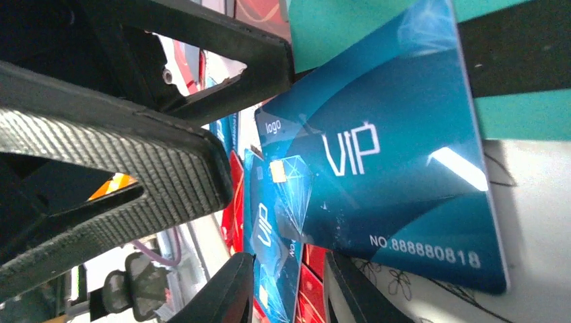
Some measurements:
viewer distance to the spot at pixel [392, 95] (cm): 6.0
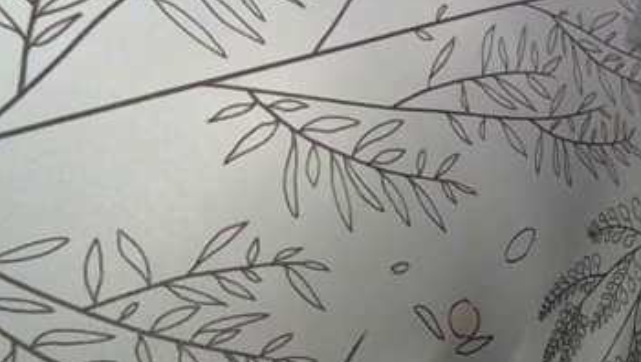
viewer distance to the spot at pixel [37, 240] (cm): 8.7
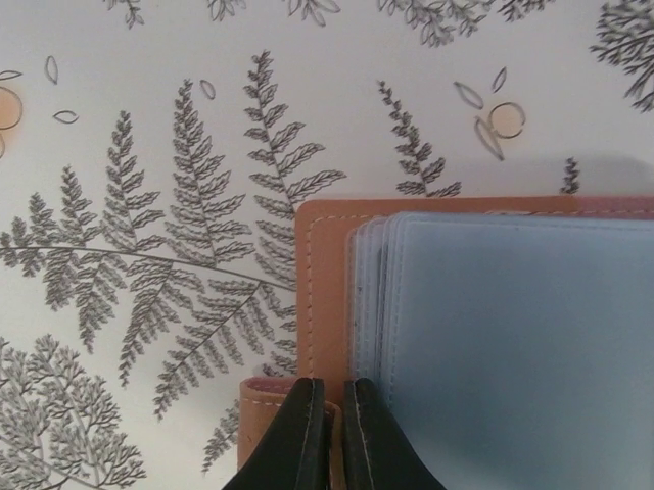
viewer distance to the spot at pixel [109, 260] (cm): 11.2
